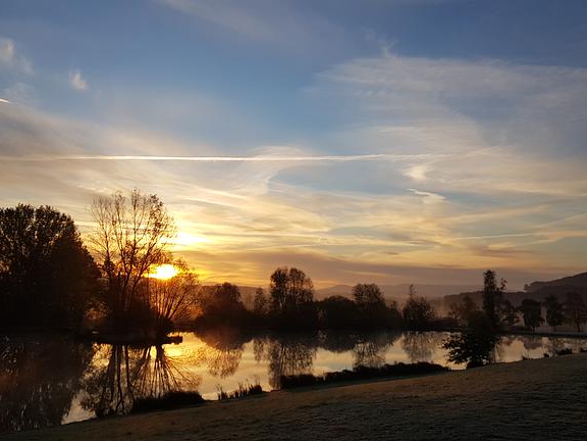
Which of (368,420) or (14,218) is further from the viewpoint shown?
(14,218)

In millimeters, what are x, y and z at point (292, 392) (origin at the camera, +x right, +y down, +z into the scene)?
(-29, 8598, 22793)

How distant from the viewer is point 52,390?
26.1 metres

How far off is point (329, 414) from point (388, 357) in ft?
113

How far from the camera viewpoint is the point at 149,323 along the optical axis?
63143 mm

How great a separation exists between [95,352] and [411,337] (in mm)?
51604

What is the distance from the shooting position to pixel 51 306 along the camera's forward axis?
70.5 m

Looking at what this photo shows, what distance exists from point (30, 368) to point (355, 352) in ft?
107

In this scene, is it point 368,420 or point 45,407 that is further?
point 45,407

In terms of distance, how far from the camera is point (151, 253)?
2357 inches

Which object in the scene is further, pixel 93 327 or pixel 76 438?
pixel 93 327

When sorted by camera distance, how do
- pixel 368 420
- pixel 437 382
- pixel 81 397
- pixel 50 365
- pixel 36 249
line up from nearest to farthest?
pixel 368 420 → pixel 437 382 → pixel 81 397 → pixel 50 365 → pixel 36 249

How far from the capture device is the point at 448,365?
123 feet

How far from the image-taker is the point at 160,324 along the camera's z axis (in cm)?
6138

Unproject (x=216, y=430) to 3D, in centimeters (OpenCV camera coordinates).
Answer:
(-223, 606, 1319)

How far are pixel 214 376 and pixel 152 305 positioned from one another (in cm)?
3455

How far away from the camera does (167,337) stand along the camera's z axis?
62005 millimetres

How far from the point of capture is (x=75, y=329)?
68259 mm

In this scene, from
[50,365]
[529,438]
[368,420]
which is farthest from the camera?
[50,365]

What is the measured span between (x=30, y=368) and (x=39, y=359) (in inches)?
211

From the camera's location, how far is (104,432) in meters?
14.8

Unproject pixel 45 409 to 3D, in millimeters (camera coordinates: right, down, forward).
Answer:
(-11562, 8816, 21281)

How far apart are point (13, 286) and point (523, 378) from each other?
72248 mm
